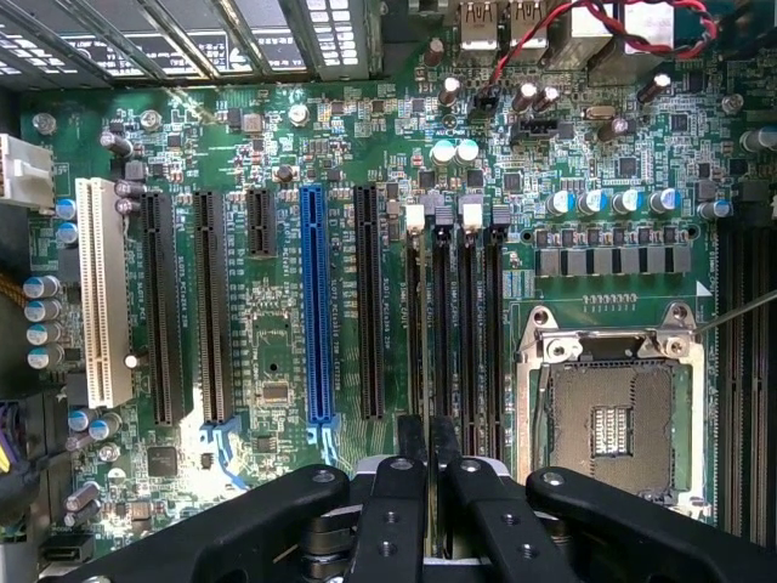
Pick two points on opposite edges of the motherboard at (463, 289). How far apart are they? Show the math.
Real size ≈ 27.3 cm
Edge pixels: (30, 313), (718, 276)
Size in the image = √((718 − 30)² + (313 − 276)²) = 689 px
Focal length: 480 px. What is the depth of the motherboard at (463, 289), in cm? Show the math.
Depth = focal length × real size / size in the image = 480 × 27.3 / 689 = 19.0 cm
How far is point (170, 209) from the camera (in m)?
0.188
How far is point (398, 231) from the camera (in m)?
0.191
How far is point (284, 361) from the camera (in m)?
0.194
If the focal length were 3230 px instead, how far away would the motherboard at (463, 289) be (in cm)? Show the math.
Depth = focal length × real size / size in the image = 3230 × 27.3 / 689 = 128.0 cm
